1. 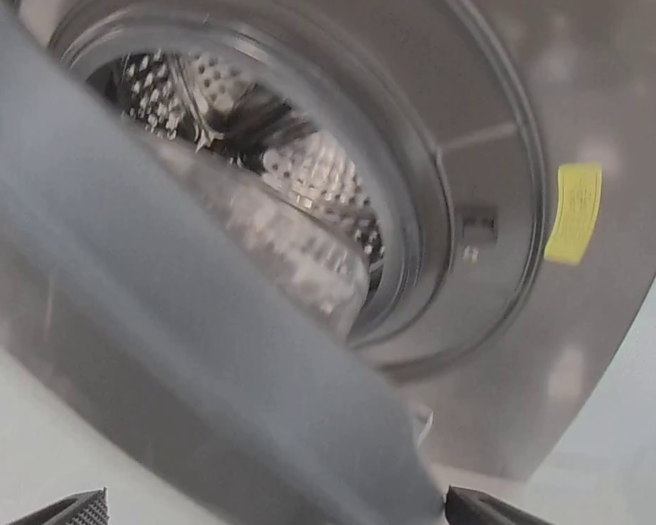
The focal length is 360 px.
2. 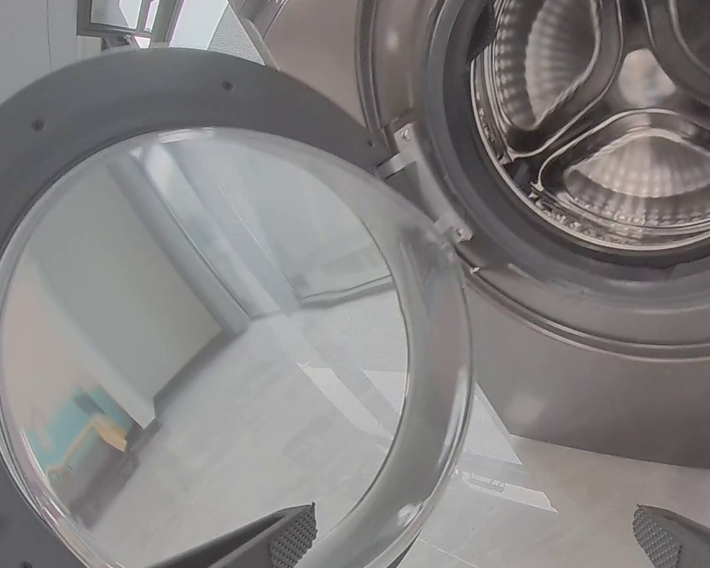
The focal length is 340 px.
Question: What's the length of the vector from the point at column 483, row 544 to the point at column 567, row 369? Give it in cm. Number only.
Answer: 31.8

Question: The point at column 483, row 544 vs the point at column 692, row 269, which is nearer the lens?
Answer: point at column 692, row 269

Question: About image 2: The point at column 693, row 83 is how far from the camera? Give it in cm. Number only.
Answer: 27.1

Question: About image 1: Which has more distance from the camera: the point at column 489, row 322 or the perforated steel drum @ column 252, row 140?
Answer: perforated steel drum @ column 252, row 140

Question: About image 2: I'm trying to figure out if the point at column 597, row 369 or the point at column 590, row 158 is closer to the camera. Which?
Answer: point at column 597, row 369

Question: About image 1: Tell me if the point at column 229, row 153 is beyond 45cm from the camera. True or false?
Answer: true

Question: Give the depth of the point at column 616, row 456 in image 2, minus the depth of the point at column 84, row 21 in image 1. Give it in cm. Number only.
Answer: 20.6

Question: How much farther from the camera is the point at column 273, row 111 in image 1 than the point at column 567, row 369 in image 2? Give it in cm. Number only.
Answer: 17.5

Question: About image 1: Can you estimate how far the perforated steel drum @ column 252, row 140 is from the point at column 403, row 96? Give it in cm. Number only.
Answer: 46.4

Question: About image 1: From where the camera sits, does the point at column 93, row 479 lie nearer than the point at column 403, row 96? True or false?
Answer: false

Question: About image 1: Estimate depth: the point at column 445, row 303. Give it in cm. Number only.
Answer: 24.9

